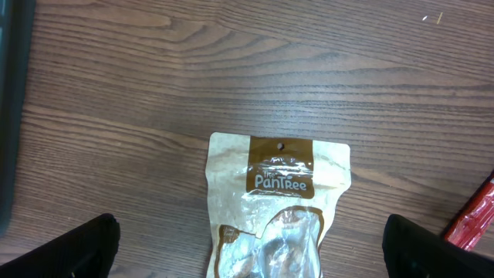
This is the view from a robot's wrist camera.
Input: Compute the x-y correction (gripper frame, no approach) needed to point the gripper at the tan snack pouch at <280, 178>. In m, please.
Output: 0.034 right and 0.078 down
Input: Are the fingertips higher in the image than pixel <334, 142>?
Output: no
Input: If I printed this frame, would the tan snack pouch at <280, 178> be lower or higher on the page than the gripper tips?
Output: higher
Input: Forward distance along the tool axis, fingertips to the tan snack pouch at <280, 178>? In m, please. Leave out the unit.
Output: 0.145
